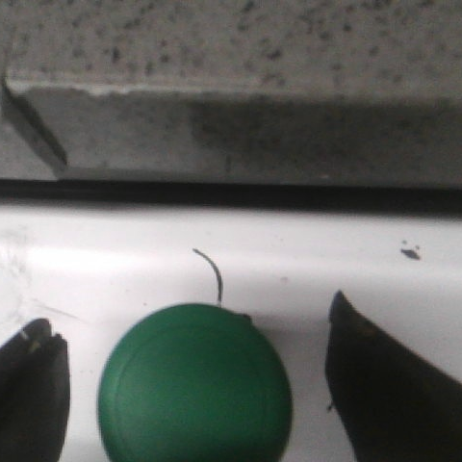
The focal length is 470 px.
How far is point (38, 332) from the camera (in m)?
0.10
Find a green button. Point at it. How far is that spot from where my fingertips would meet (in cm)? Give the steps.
Where the fingertips would meet: pixel (196, 349), depth ≈ 11.7 cm
Green button: pixel (194, 390), depth ≈ 9.5 cm
Ahead = object depth − fingertip depth = 9.5 − 11.7 = -2.2 cm
Right of the fingertips ≈ -0.1 cm
Down from the fingertips ≈ 0.2 cm
Straight-line distance = √(ahead² + right² + down²) = √((-2.2)² + (-0.1)² + 0.2²) = 2.2 cm
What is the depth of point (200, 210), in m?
0.19
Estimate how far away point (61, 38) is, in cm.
10.0
